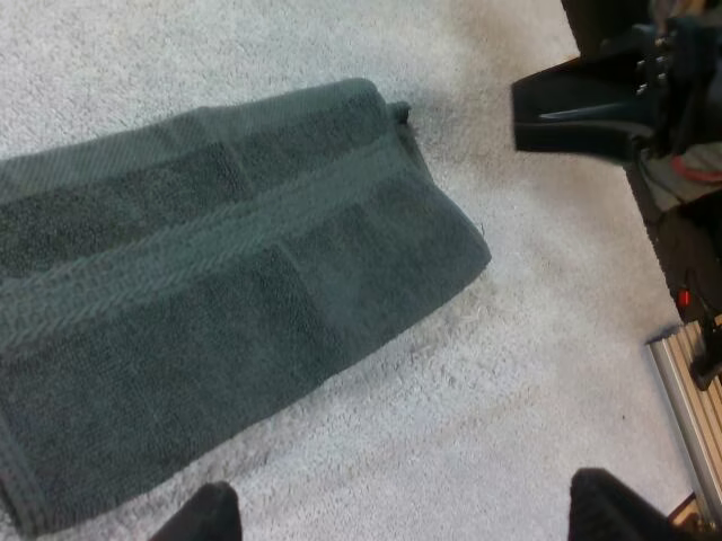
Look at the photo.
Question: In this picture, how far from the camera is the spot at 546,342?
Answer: ~17.7 inches

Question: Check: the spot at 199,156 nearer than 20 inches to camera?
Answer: yes

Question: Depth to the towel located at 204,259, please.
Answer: ~11.8 inches

